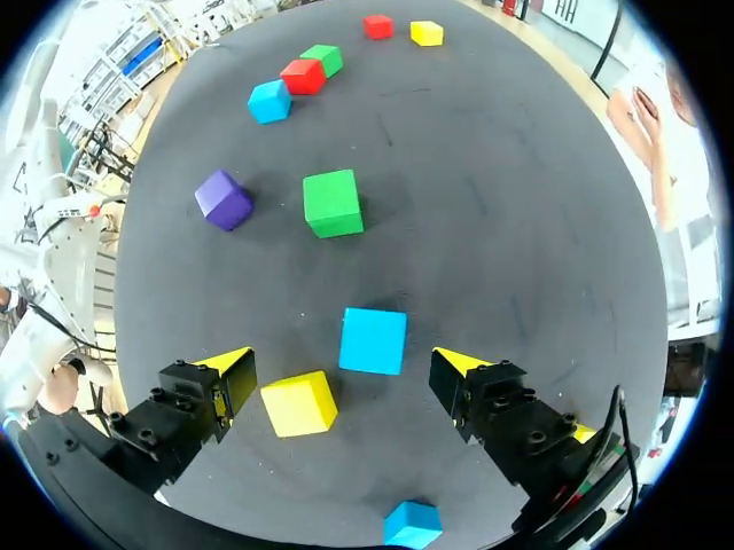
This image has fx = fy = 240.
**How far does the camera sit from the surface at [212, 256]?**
16.8 centimeters

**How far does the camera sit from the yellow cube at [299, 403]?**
10.7 centimeters

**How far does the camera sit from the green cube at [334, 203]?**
12.9 centimeters

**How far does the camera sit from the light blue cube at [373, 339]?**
11.1 centimeters

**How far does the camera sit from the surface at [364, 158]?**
16.8 centimeters

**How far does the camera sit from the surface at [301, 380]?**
11.4 centimeters

